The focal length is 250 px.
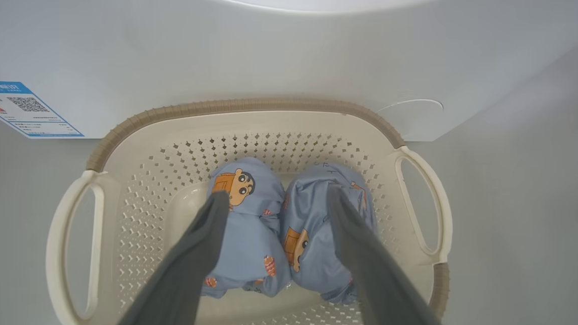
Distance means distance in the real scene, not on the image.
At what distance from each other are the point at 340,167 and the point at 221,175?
0.136m

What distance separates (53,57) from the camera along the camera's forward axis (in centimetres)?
17.6

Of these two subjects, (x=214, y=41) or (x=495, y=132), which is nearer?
(x=214, y=41)

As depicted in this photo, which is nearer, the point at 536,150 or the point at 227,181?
the point at 227,181

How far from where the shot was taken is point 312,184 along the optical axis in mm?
277

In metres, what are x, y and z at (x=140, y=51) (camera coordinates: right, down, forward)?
(-0.113, -0.084, 0.182)

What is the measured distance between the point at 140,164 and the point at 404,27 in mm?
253

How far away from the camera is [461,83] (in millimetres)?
259

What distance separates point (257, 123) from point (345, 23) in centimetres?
12.5

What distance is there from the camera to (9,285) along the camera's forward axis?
0.261 m

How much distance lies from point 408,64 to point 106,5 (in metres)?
0.235

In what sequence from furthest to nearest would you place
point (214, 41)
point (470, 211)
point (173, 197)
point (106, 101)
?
point (470, 211), point (173, 197), point (106, 101), point (214, 41)

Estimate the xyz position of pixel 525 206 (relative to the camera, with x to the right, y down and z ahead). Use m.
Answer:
(0.396, 0.074, 0.417)

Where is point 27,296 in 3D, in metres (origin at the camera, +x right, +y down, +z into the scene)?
(-0.289, 0.149, 0.262)

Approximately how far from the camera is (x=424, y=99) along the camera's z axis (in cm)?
28.5

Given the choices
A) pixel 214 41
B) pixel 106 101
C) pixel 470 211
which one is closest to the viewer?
pixel 214 41

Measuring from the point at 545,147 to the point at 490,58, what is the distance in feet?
1.325

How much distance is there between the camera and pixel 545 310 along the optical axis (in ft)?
1.183

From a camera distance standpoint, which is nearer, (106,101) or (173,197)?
(106,101)

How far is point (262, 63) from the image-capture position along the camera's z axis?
0.206 metres

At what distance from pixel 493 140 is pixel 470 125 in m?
0.050

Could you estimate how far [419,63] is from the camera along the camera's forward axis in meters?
0.223

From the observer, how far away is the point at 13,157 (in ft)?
1.003
